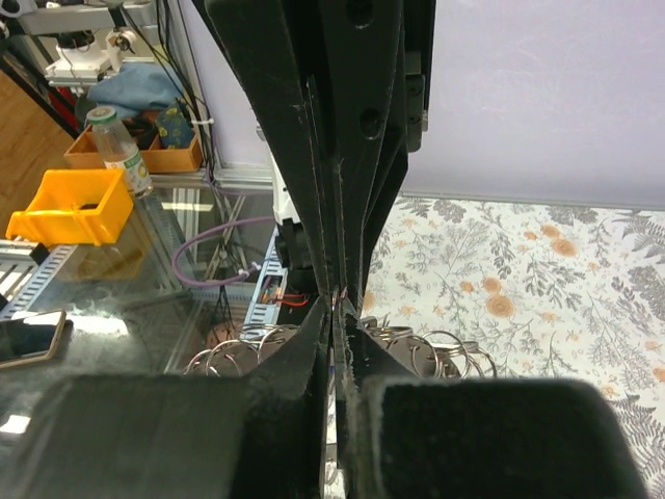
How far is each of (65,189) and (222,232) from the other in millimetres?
307

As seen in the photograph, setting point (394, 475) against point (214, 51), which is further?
point (214, 51)

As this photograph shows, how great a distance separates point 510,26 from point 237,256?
558 millimetres

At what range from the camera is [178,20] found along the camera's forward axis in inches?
25.37

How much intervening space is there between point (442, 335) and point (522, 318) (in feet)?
0.397

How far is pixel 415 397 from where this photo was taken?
0.033m

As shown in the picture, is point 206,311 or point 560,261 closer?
point 206,311

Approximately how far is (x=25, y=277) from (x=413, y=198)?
0.678m

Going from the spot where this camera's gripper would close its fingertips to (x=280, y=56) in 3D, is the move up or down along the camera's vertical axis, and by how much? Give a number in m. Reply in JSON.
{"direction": "up", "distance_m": 0.072}

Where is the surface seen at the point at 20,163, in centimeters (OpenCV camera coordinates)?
(-144.6, -41.4, 184.0)

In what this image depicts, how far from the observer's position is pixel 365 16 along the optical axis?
0.104m

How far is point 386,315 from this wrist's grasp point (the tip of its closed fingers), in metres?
0.448

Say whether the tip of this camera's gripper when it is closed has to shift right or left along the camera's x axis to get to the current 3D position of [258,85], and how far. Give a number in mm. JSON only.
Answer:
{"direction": "left", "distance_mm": 22}

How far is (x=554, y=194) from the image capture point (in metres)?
0.811

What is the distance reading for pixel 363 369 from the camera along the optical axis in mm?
81

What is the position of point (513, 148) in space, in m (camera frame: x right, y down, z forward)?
(0.331, -0.197, 0.753)

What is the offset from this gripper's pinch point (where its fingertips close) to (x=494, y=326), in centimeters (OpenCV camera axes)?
(22.2, 8.3, 41.8)

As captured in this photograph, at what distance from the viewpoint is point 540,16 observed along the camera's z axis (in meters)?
0.596

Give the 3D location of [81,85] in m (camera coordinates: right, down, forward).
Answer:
(-0.738, -0.488, 1.166)

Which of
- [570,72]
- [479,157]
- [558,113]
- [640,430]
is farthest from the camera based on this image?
[479,157]

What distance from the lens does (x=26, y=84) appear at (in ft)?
4.388

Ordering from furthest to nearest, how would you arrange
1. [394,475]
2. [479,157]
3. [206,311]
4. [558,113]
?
[479,157], [558,113], [206,311], [394,475]

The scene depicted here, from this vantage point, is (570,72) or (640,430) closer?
(640,430)

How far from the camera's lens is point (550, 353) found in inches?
21.13

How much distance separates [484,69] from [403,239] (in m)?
0.308

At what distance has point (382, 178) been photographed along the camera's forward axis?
0.553 ft

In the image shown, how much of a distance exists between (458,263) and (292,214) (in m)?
0.303
